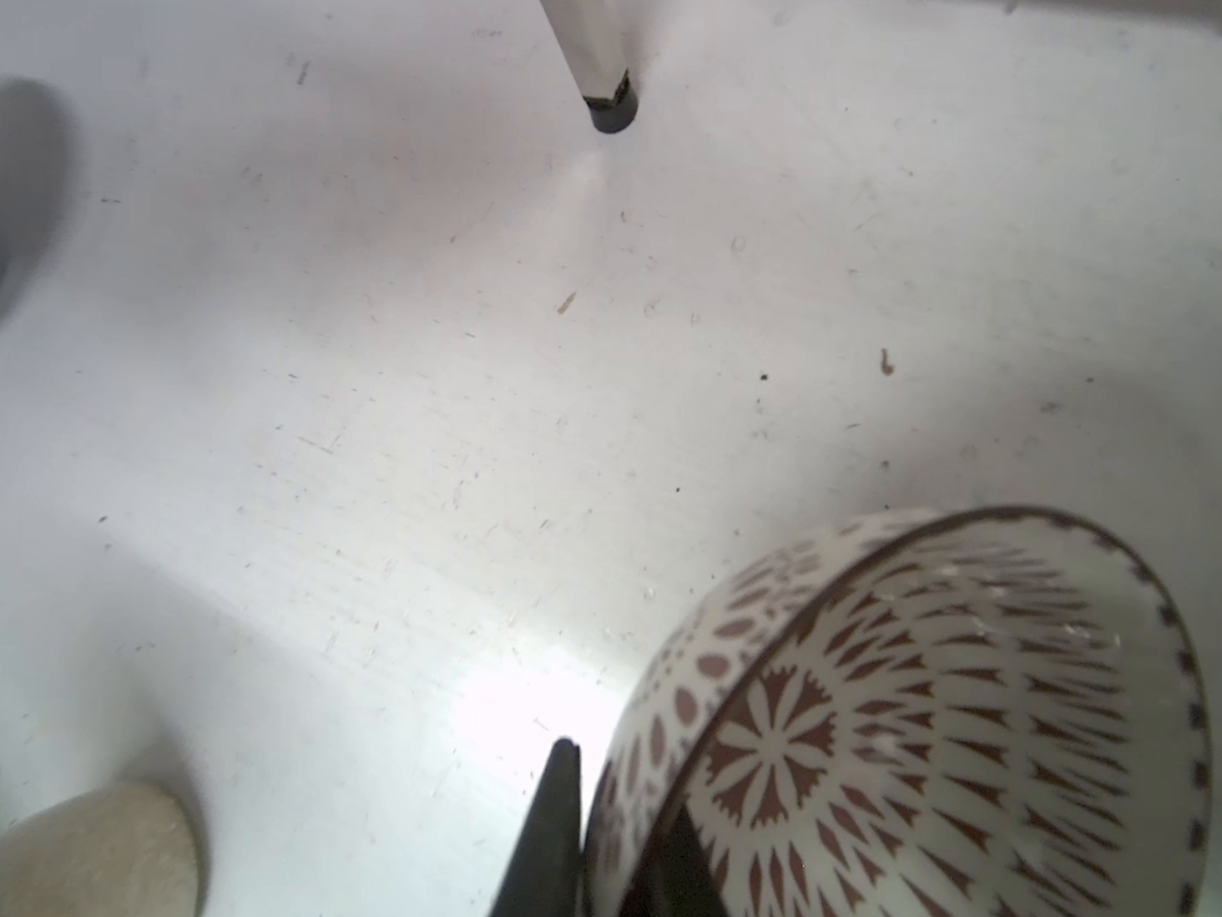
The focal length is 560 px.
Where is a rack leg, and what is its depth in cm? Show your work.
Position in the image: (598, 64)
Edges: (559, 45), (615, 21)
Apparent span = √((615 - 559)² + (45 - 21)²) = 61 px
Real span ≈ 1.7 cm
Distance = focal length × real span / apparent span = 560 × 1.7 / 61 = 15.6 cm
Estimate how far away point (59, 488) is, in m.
0.24
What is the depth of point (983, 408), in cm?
14.6
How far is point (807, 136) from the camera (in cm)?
16.7
